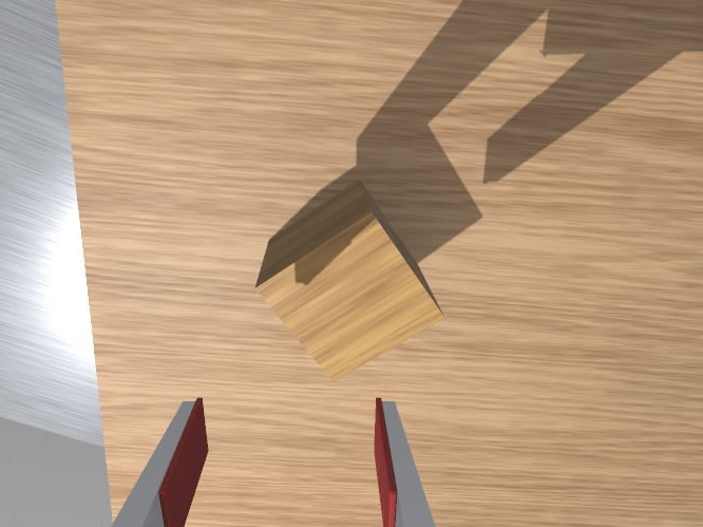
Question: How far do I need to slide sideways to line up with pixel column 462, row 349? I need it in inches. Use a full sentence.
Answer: The TCP must translate sideways to align with pixel column 462, row 349, by 3 in to the right.

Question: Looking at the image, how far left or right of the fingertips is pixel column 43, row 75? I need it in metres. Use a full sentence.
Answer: With respect to the gripper tips, the lateral displacement of pixel column 43, row 75 is 0.10 m to the left.

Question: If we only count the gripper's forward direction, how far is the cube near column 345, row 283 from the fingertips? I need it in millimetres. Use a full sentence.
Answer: Moving straight along its axis, the tool tip reaches the level of the cube near column 345, row 283 after 50 mm.

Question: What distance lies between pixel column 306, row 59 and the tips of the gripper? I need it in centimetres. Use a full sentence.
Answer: The gap between the jaw tips and pixel column 306, row 59 is about 13 cm.

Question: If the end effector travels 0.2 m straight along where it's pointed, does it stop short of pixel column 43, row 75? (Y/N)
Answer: N

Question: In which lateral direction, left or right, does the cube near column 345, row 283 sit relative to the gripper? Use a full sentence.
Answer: Aligning the TCP with the cube near column 345, row 283 requires a shift to the right.

